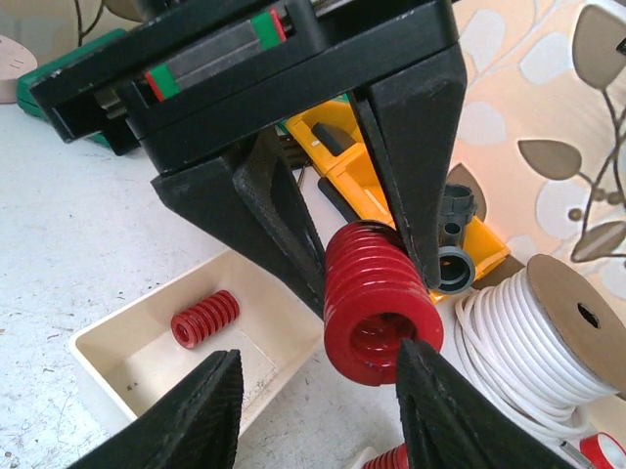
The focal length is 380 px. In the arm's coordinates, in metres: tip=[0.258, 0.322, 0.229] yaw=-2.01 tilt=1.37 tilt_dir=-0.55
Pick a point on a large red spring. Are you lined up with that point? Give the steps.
Large red spring: at (379, 305)
Spot straight below the gripper: (313, 363)
Gap right in the picture ~ 0.005 m
Gap up in the picture ~ 0.005 m
Picture right, in the arm's axes = (cos(yaw), sin(yaw)) = (cos(-2.01), sin(-2.01)) = (-0.425, -0.905)
Picture up, in the arm's axes = (-sin(yaw), cos(yaw)) = (0.905, -0.425)
Move = gap right * picture right + gap up * picture up = 0.005 * (-0.425, -0.905) + 0.005 * (0.905, -0.425) = (0.002, -0.007) m
Goal = tip + move = (0.258, 0.322) + (0.002, -0.007) = (0.260, 0.315) m
Distance to move = sqrt(0.002**2 + (-0.007)**2) = 0.007 m
Lined up (within 0.02 m)? 0.007 < 0.02, so yes
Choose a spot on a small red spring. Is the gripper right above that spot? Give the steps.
Small red spring: at (194, 324)
Spot straight below the gripper: (313, 363)
Gap right in the picture ~ -0.008 m
Gap up in the picture ~ 0.131 m
Picture right, in the arm's axes = (cos(yaw), sin(yaw)) = (cos(-2.01), sin(-2.01)) = (-0.425, -0.905)
Picture up, in the arm's axes = (-sin(yaw), cos(yaw)) = (0.905, -0.425)
Move = gap right * picture right + gap up * picture up = -0.008 * (-0.425, -0.905) + 0.131 * (0.905, -0.425) = (0.122, -0.048) m
Goal = tip + move = (0.258, 0.322) + (0.122, -0.048) = (0.380, 0.274) m
Distance to move = sqrt(0.122**2 + (-0.048)**2) = 0.131 m
Lined up (within 0.02 m)? 0.131 >= 0.02, so no
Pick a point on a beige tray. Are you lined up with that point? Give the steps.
Beige tray: at (131, 361)
Spot straight below the gripper: (313, 363)
Gap right in the picture ~ -0.043 m
Gap up in the picture ~ 0.103 m
Picture right, in the arm's axes = (cos(yaw), sin(yaw)) = (cos(-2.01), sin(-2.01)) = (-0.425, -0.905)
Picture up, in the arm's axes = (-sin(yaw), cos(yaw)) = (0.905, -0.425)
Move = gap right * picture right + gap up * picture up = -0.043 * (-0.425, -0.905) + 0.103 * (0.905, -0.425) = (0.111, -0.005) m
Goal = tip + move = (0.258, 0.322) + (0.111, -0.005) = (0.369, 0.317) m
Distance to move = sqrt(0.111**2 + (-0.005)**2) = 0.111 m
Lined up (within 0.02 m)? 0.111 >= 0.02, so no
